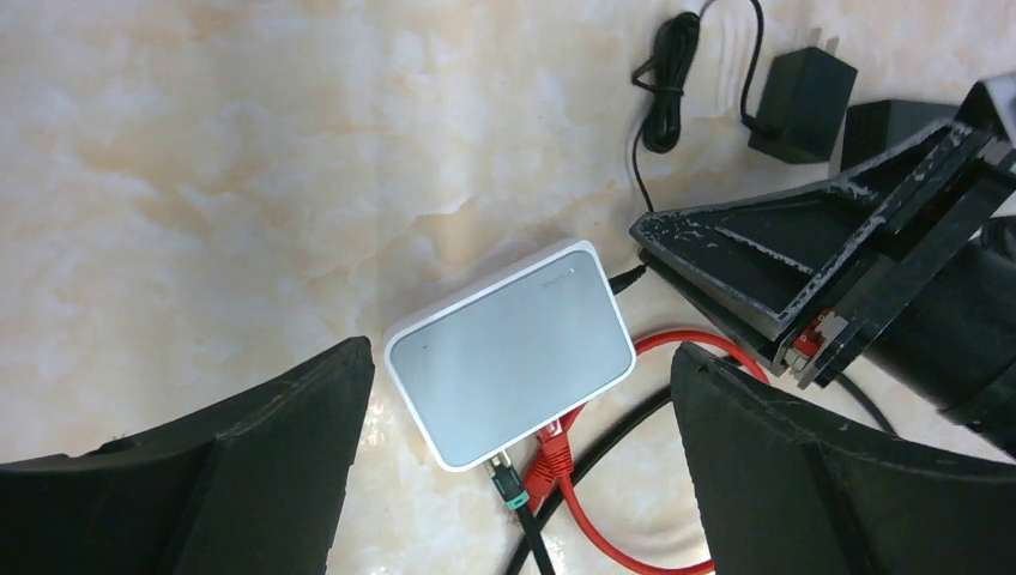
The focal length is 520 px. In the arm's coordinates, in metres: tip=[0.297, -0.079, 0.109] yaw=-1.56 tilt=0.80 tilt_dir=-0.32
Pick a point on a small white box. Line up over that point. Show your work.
Small white box: pixel (516, 347)
Going straight down, the gripper lands at: (463, 314)
Error right in the image ≈ 0.024 m
Error up in the image ≈ -0.017 m
Image right, in the arm's axes = (cos(yaw), sin(yaw)) = (cos(-1.56), sin(-1.56)) = (0.011, -1.000)
Image up, in the arm's axes = (-sin(yaw), cos(yaw)) = (1.000, 0.011)
Move = error right × image right + error up × image up = 0.024 × (0.011, -1.000) + (-0.017) × (1.000, 0.011) = (-0.017, -0.024) m
Goal = tip + move = (0.297, -0.079) + (-0.017, -0.024) = (0.280, -0.103) m
Distance to move = √((-0.017)² + (-0.024)²) = 0.029 m
Lined up to begin with (within 0.02 m)? 0.029 ≥ 0.02, so no
